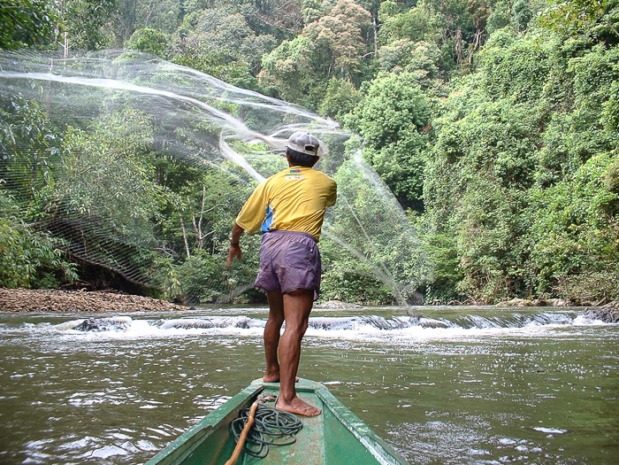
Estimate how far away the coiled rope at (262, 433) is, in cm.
204.9
